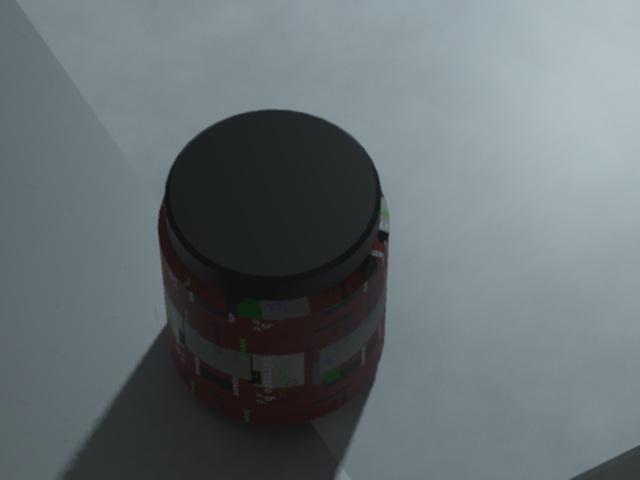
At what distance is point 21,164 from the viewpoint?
955mm

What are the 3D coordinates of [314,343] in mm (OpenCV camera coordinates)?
(-2, 38, 830)

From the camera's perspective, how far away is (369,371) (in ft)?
2.887

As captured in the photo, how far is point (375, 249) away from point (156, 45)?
0.212m

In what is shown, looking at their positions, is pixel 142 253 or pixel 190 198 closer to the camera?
pixel 190 198

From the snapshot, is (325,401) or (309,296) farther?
(325,401)

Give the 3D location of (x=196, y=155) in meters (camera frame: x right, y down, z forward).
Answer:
(-0.046, -0.031, 0.830)

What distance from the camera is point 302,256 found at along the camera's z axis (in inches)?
31.64

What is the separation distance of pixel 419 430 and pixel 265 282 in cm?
11.6

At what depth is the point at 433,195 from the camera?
3.104ft

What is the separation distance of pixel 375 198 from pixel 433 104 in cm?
16.5

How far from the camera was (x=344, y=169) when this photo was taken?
32.54 inches

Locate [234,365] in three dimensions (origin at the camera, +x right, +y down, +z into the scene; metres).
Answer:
(-0.032, 0.047, 0.843)

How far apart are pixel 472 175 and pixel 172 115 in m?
0.133

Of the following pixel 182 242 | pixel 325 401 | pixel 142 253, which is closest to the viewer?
pixel 182 242

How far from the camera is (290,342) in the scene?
826 mm

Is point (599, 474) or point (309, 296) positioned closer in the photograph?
point (309, 296)

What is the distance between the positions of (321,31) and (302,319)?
0.221m

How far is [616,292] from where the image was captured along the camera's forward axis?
91.8cm

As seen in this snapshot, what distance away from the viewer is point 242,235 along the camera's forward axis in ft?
2.654

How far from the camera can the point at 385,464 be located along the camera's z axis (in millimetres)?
871

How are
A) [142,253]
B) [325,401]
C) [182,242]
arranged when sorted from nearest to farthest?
[182,242], [325,401], [142,253]

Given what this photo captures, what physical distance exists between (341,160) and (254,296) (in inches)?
2.48
